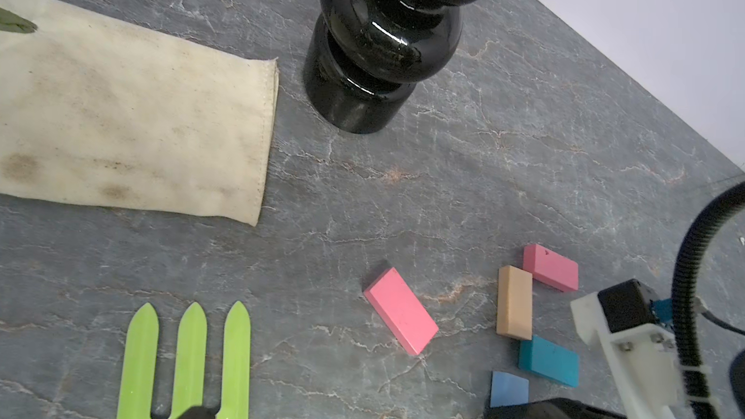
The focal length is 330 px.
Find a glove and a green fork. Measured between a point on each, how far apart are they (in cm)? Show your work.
Glove: pixel (95, 117), depth ≈ 20.8 cm
Green fork: pixel (185, 379), depth ≈ 19.9 cm
Gap across the image ≈ 16.5 cm
Depth gap = 20.8 − 19.9 = 0.9 cm
Distance = √(gap across the image² + depth gap²) = √(16.5² + 0.9²) = 16.5 cm
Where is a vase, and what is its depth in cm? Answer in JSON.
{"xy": [377, 51], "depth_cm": 21.0}
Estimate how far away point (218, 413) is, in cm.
20.0
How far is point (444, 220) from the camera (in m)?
0.308
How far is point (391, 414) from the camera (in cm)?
24.7
